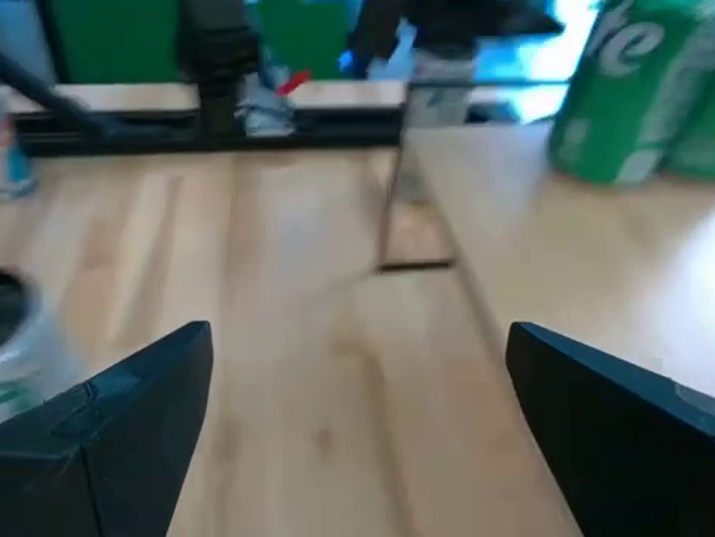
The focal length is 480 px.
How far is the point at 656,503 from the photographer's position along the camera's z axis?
0.069m

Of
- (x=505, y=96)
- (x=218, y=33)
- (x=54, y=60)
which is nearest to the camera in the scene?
(x=218, y=33)

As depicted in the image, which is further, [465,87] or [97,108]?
[97,108]

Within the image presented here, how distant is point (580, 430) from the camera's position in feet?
0.278

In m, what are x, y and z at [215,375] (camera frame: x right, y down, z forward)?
(-0.109, 0.081, 0.363)

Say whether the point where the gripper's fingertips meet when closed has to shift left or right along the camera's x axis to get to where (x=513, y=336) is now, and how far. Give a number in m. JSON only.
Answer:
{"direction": "right", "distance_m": 0.031}

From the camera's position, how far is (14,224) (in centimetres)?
46.0

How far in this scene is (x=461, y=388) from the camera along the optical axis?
0.374 m

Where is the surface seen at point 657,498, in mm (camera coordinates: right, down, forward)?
(41, 32, 69)

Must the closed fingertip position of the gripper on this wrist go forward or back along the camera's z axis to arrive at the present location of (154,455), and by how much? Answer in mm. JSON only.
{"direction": "back", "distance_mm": 35}

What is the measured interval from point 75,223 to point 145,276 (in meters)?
0.114

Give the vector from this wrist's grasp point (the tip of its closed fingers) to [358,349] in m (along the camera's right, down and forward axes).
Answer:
(-0.003, 0.046, 0.281)

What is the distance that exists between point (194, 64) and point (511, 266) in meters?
0.405

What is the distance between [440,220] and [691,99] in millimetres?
155

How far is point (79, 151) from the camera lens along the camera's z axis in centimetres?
54.4

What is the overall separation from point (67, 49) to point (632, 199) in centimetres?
167.7

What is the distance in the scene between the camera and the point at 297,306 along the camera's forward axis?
0.416 metres

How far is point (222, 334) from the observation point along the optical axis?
38.9 centimetres

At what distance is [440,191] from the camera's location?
299mm

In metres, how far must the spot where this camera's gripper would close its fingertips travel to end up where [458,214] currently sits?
0.191

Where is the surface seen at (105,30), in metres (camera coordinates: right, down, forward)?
(-0.765, -0.720, 1.410)

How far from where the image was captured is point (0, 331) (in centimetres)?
19.0

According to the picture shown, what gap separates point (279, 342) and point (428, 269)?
160 mm

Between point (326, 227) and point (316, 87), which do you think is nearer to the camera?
point (326, 227)

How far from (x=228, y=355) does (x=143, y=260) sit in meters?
0.140

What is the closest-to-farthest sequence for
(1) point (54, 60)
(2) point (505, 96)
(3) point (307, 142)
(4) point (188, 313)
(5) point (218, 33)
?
(4) point (188, 313), (5) point (218, 33), (3) point (307, 142), (2) point (505, 96), (1) point (54, 60)

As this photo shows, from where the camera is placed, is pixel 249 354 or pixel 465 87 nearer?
pixel 249 354
